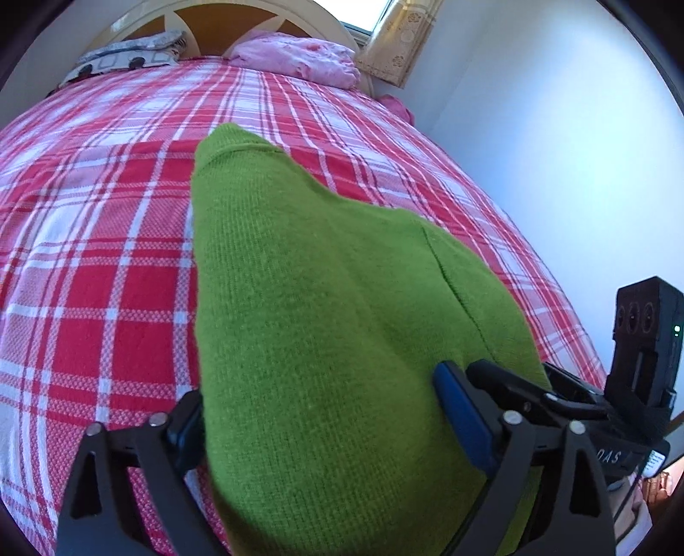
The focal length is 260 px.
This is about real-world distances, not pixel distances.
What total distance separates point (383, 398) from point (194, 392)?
7.0 centimetres

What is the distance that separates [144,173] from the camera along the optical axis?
6.31 inches

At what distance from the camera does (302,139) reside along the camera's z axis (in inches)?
11.93

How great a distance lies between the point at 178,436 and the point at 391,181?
12.22 inches

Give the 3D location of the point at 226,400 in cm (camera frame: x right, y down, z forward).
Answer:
(-3.1, 3.2, 6.7)

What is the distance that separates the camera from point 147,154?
0.17 metres

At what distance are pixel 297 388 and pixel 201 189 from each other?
0.10 m

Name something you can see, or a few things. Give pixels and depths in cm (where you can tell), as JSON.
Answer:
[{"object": "red plaid bedspread", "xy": [94, 265]}, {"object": "green sweater", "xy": [325, 325], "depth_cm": 8.2}]

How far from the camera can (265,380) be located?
2.66 inches

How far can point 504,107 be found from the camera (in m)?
0.96

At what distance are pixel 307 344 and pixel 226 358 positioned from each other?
2.5 centimetres

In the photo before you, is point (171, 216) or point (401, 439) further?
point (171, 216)

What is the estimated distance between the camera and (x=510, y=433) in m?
0.06

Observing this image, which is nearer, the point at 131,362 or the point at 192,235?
the point at 131,362

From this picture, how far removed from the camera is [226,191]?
100mm

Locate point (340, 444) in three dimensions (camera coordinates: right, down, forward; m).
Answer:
(0.002, 0.042, 0.064)

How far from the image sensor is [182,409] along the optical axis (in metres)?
0.07
